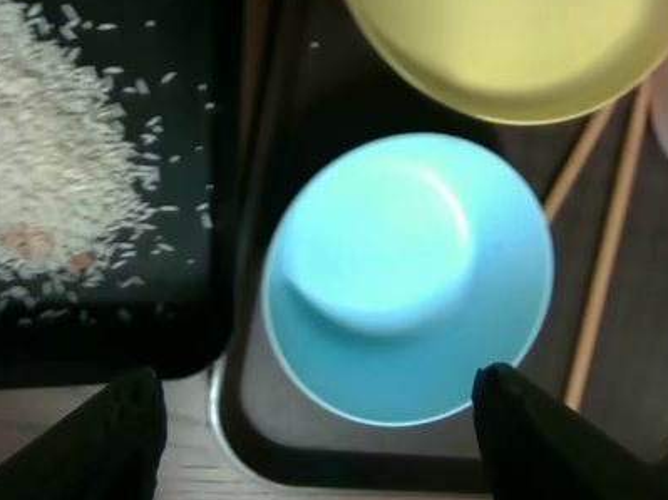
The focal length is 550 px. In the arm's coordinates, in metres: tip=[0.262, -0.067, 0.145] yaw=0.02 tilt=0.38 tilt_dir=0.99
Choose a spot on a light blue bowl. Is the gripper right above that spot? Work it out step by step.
Light blue bowl: pixel (409, 266)
Where the gripper would land: (240, 234)
Gap right in the image: about 0.082 m
Gap up in the image: about -0.022 m
Image right, in the arm's axes = (cos(yaw), sin(yaw)) = (cos(0.02), sin(0.02)) = (1.000, 0.020)
Image up, in the arm's axes = (-sin(yaw), cos(yaw)) = (-0.020, 1.000)
Move = gap right * image right + gap up * image up = 0.082 * (1.000, 0.020) + (-0.022) * (-0.020, 1.000) = (0.082, -0.020) m
New position = tip + move = (0.262, -0.067) + (0.082, -0.020) = (0.344, -0.087) m
Length of the move = sqrt(0.082^2 + (-0.020)^2) = 0.084 m
Lined up (within 0.02 m)? 0.084 >= 0.02, so no
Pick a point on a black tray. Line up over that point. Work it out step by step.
Black tray: pixel (156, 325)
Where the gripper would land: (240, 234)
Gap right in the image: about -0.036 m
Gap up in the image: about -0.043 m
Image right, in the arm's axes = (cos(yaw), sin(yaw)) = (cos(0.02), sin(0.02)) = (1.000, 0.020)
Image up, in the arm's axes = (-sin(yaw), cos(yaw)) = (-0.020, 1.000)
Move = gap right * image right + gap up * image up = -0.036 * (1.000, 0.020) + (-0.043) * (-0.020, 1.000) = (-0.035, -0.044) m
New position = tip + move = (0.262, -0.067) + (-0.035, -0.044) = (0.227, -0.111) m
Length of the move = sqrt((-0.035)^2 + (-0.044)^2) = 0.056 m
Lined up already (within 0.02 m)? 0.056 >= 0.02, so no
